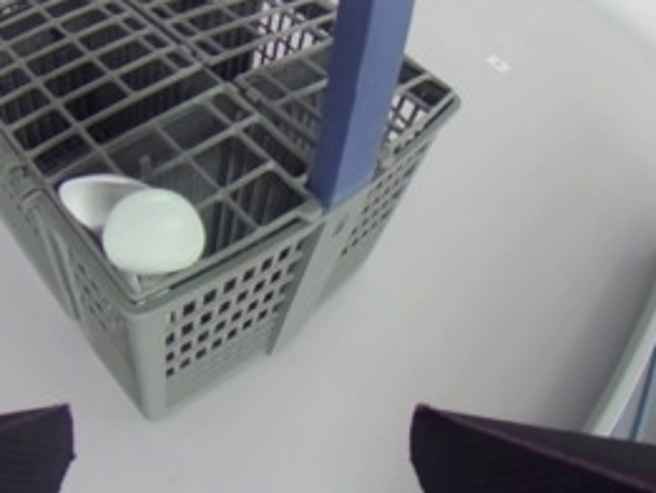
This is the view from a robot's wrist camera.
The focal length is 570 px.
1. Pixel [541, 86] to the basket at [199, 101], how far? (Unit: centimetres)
36 centimetres
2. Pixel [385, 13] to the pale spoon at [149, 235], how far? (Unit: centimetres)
8 centimetres
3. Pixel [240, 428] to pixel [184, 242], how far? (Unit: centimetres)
14 centimetres
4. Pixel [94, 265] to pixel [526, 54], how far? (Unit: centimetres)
45 centimetres
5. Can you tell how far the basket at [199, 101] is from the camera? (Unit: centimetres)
18 centimetres
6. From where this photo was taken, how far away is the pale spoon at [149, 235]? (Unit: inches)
5 inches
